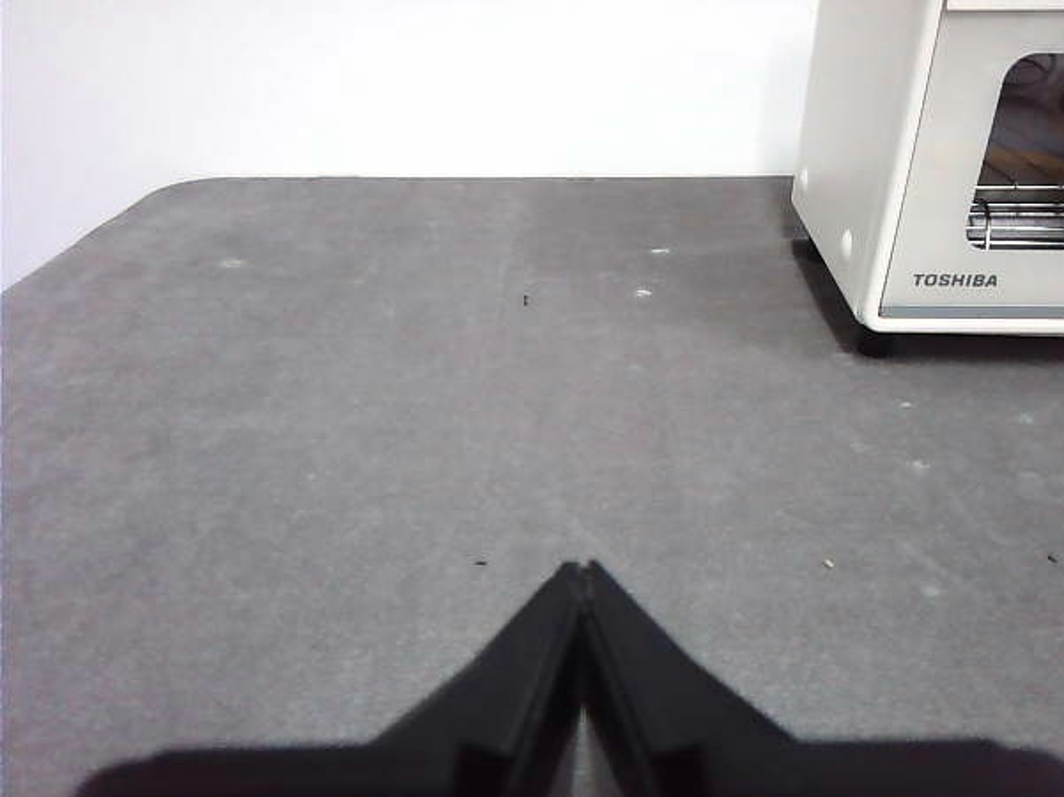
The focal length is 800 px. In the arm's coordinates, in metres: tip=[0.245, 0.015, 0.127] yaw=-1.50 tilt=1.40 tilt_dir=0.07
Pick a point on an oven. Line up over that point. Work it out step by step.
Oven: pixel (955, 231)
Spot straight below the gripper: below the image
Offset right in the image ≈ 0.180 m
Offset up in the image ≈ 0.288 m
Image right, in the arm's axes = (cos(yaw), sin(yaw)) = (cos(-1.50), sin(-1.50)) = (0.071, -0.997)
Image up, in the arm's axes = (-sin(yaw), cos(yaw)) = (0.997, 0.071)
Move = offset right × image right + offset up × image up = 0.180 × (0.071, -0.997) + 0.288 × (0.997, 0.071) = (0.300, -0.159) m
New position = tip + move = (0.245, 0.015) + (0.300, -0.159) = (0.545, -0.144) m
Distance to move = √(0.300² + (-0.159)²) = 0.340 m
Lined up to begin with (within 0.02 m)? 0.340 ≥ 0.02, so no
